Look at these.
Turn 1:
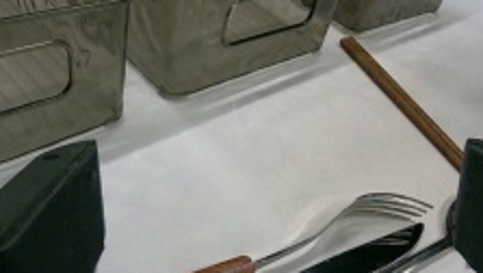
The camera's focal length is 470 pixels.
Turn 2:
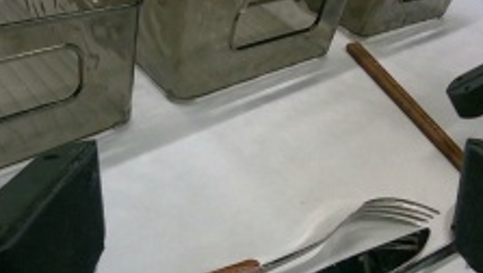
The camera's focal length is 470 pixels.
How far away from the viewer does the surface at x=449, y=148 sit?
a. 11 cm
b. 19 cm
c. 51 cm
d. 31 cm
d
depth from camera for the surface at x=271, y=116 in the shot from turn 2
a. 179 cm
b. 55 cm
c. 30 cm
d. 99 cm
c
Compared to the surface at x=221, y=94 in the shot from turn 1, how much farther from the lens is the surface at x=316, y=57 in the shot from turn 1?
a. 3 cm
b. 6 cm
b
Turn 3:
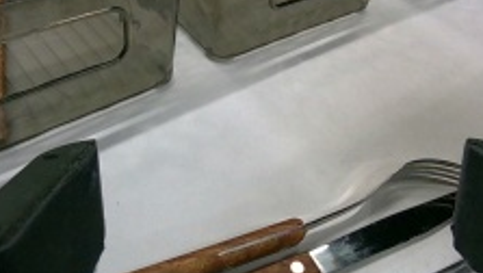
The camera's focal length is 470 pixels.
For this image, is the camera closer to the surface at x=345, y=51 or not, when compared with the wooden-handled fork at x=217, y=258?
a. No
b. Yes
a
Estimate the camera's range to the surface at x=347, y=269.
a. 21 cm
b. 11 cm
a
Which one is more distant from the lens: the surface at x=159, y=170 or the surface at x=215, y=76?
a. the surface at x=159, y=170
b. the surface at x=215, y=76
b
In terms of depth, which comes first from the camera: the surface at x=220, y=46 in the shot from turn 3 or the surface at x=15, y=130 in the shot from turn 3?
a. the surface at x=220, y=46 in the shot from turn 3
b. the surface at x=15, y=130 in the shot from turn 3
b
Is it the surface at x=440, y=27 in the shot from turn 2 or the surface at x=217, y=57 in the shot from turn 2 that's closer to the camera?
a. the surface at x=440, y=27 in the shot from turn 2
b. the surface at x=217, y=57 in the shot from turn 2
b
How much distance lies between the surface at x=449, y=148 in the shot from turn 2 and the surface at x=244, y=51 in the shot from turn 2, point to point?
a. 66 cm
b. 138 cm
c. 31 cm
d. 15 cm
d
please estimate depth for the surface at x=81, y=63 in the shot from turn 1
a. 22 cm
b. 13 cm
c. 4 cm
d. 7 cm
a
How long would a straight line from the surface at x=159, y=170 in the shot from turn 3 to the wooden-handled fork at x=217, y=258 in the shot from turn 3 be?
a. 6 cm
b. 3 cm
a
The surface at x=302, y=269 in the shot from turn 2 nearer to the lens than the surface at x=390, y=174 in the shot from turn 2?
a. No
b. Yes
b
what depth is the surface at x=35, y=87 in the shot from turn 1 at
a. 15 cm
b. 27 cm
b
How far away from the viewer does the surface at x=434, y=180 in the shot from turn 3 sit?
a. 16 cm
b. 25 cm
b
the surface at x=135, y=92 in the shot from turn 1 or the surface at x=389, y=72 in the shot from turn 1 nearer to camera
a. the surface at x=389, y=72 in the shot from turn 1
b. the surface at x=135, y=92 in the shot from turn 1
b
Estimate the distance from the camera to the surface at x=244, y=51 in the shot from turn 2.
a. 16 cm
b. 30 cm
b
